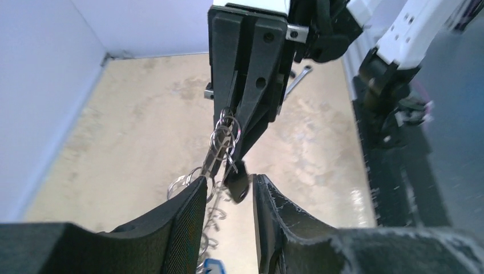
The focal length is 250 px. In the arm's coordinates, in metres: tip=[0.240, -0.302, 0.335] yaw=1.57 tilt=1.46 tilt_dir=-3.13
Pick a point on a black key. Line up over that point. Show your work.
Black key: pixel (237, 180)
Going straight down, the gripper lands at: (270, 263)
Offset right in the picture ~ -0.006 m
Offset up in the picture ~ 0.023 m
Picture right, in the arm's axes = (cos(yaw), sin(yaw)) = (cos(1.57), sin(1.57)) = (0.001, 1.000)
Picture up, in the arm's axes = (-sin(yaw), cos(yaw)) = (-1.000, 0.001)
Move = offset right * picture right + offset up * picture up = -0.006 * (0.001, 1.000) + 0.023 * (-1.000, 0.001) = (-0.023, -0.006) m
Target = tip + move = (0.240, -0.302) + (-0.023, -0.006) = (0.217, -0.308) m
Distance to move = sqrt((-0.023)**2 + (-0.006)**2) = 0.024 m
Already lined up (within 0.02 m)? 0.024 >= 0.02, so no
